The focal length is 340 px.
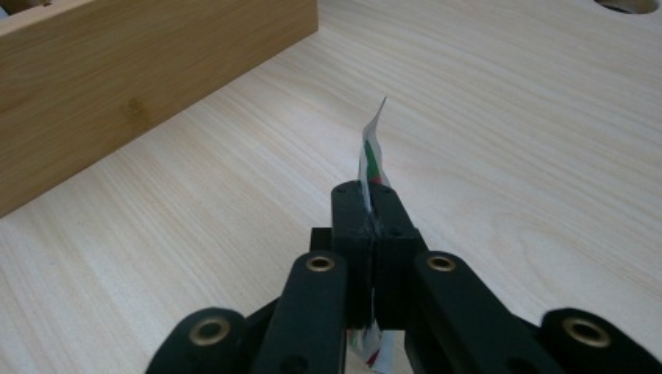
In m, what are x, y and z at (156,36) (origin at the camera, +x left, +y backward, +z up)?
(0.090, -0.175, 0.079)

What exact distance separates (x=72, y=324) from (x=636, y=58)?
1.197 feet

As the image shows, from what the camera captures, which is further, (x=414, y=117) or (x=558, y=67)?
(x=558, y=67)

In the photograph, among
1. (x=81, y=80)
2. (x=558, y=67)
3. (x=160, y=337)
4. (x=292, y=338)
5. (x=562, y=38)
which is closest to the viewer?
(x=292, y=338)

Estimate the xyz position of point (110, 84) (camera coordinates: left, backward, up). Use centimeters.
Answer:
(11.2, -17.1, 5.3)

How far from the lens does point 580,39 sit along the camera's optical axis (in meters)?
0.248

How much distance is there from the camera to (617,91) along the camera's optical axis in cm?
21.6

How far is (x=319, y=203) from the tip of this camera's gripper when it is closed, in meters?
0.061

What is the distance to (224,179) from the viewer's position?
18.1cm

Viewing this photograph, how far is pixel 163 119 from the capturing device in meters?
0.205

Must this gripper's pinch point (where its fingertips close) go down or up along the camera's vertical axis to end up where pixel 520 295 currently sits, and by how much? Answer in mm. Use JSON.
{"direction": "down", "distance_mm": 38}

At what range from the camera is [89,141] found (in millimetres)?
180

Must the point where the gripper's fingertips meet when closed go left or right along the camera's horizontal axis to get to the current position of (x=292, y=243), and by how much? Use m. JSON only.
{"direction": "left", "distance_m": 0.026}

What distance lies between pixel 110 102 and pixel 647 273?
269 millimetres

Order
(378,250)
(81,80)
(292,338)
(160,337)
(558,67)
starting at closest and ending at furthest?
(292,338)
(378,250)
(160,337)
(81,80)
(558,67)

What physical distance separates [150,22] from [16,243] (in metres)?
0.126

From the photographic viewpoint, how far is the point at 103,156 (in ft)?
0.626

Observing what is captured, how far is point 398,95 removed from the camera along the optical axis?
21.7 cm

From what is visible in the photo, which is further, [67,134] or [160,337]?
[67,134]

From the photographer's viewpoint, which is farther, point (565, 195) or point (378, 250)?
point (565, 195)

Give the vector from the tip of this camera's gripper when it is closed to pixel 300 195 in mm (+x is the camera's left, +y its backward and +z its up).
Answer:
(24, -62, 4)

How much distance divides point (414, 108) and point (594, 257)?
0.120 m

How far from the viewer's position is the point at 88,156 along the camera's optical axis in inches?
7.23

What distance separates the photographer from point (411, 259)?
0.079m

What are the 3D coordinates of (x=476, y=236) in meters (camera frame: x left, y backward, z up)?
(-0.070, -0.160, -0.023)

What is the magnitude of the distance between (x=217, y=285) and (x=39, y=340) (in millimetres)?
72

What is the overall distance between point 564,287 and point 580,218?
0.039 meters
